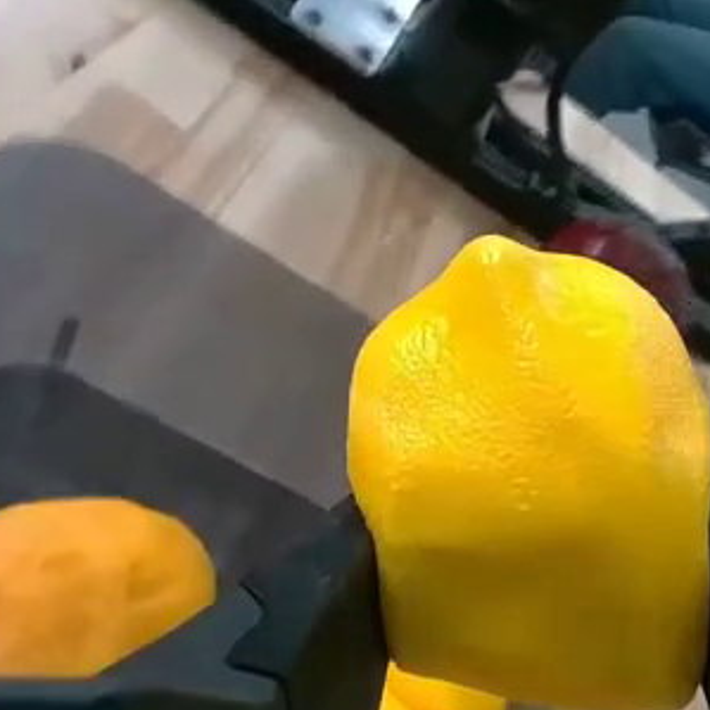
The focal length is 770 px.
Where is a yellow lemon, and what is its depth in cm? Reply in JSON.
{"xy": [530, 473], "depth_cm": 8.3}
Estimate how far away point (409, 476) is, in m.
0.087
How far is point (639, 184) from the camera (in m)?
0.550
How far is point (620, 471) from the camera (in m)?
0.082
